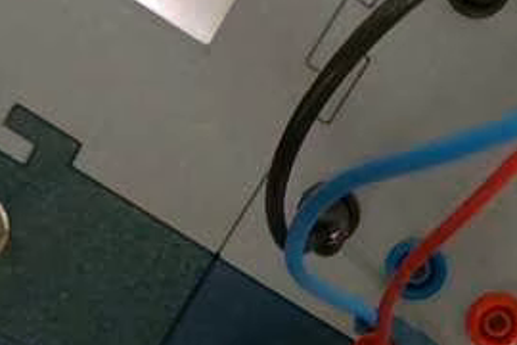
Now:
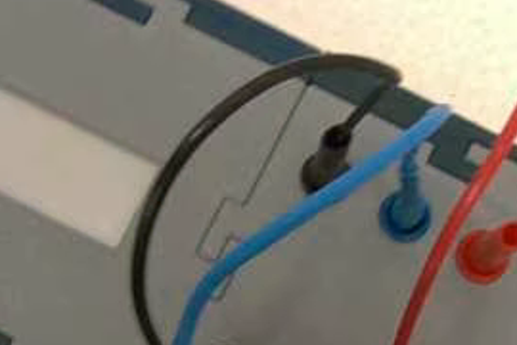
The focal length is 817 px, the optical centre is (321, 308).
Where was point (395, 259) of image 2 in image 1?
out of view
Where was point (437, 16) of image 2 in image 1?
out of view
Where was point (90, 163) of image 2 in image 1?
out of view
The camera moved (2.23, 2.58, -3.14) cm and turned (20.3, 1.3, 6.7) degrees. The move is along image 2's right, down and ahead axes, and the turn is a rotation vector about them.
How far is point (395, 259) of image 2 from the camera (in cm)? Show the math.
Match in image 1: out of view, so can't triangulate
Depth by eye ≈ 21.1 cm
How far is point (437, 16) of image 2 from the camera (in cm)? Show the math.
Match in image 1: out of view, so can't triangulate
Depth by eye ≈ 30.9 cm
